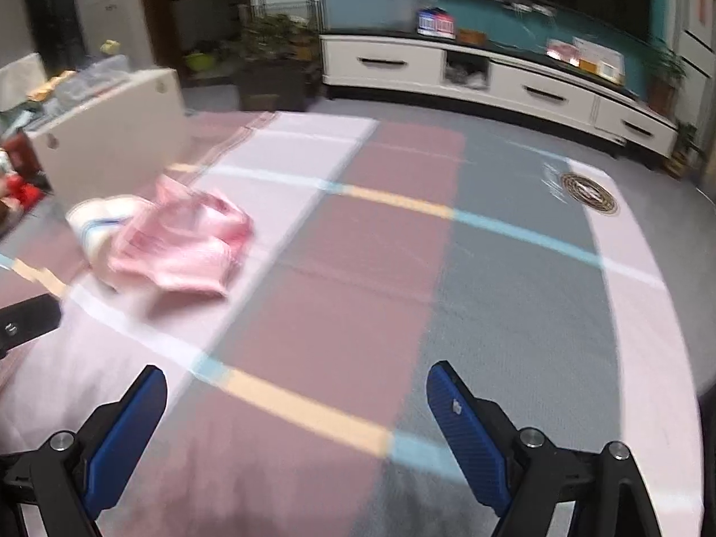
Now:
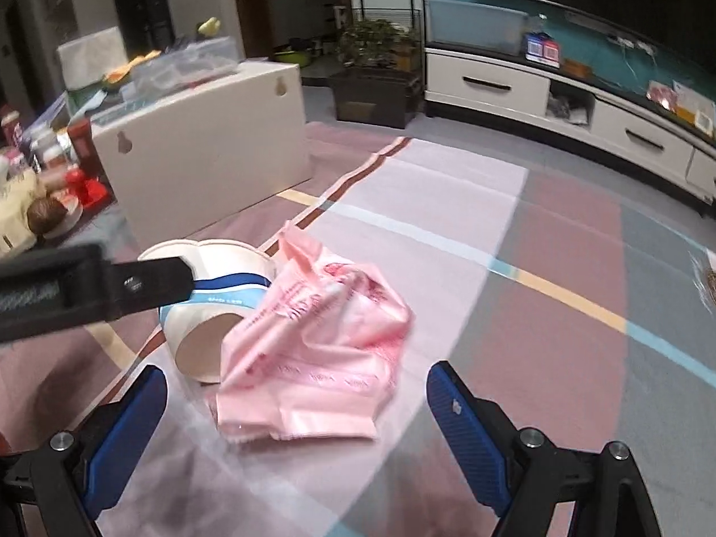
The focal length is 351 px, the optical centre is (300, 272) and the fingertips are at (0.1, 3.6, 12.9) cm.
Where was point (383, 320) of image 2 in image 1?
[227, 223]
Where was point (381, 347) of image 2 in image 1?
[226, 239]
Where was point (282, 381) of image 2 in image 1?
[152, 255]
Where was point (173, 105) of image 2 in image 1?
[85, 110]
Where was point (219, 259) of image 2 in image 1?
[119, 206]
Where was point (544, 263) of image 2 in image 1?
[372, 179]
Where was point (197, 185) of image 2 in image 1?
[107, 168]
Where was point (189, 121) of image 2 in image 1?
[98, 121]
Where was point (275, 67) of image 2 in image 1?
[161, 71]
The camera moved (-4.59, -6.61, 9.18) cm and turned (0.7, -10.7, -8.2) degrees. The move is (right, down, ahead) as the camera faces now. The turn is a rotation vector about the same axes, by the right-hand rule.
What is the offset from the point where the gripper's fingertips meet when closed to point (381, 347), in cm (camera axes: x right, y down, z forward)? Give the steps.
Match in image 1: (226, 239)
Lens distortion: small
With the camera's turn undone = (226, 239) rotated by (-0.7, 10.7, 8.2) degrees = (297, 239)
Disparity in y = 239 − 347 = -108 px
Pixels from centre = 239 − 272 = -33 px
Depth = (focal length × move down − pixels from centre × move ahead) / disparity = (351 × (-6.61) − (-33) × 9.18) / (-108) = (-2320.11 − (-302.94)) / (-108) = -2017.17 / (-108) = 18.7 cm
Right of the camera ≈ 4.5 cm
Down from the camera ≈ 4.1 cm
Offset = (right, down, depth) − fingertips = (4.5, 4.1, 18.7) − (0.1, 3.6, 12.9) = (4.4, 0.5, 5.8) cm
Between the fingers? no
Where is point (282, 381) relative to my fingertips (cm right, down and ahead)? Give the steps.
Match in image 1: (152, 255)
Lens distortion: small
With the camera's turn undone = (152, 255) rotated by (-0.7, 10.7, 8.2) degrees = (228, 245)
Disparity in y = 245 − 381 = -136 px
Pixels from centre = 245 − 272 = -27 px
Depth = (focal length × move down − pixels from centre × move ahead) / disparity = (351 × (-6.61) − (-27) × 9.18) / (-136) = (-2320.11 − (-247.86)) / (-136) = -2072.25 / (-136) = 15.2 cm
Right of the camera ≈ -0.8 cm
Down from the camera ≈ 4.9 cm
Offset = (right, down, depth) − fingertips = (-0.8, 4.9, 15.2) − (0.1, 3.6, 12.9) = (-0.9, 1.3, 2.3) cm
Between the fingers? no
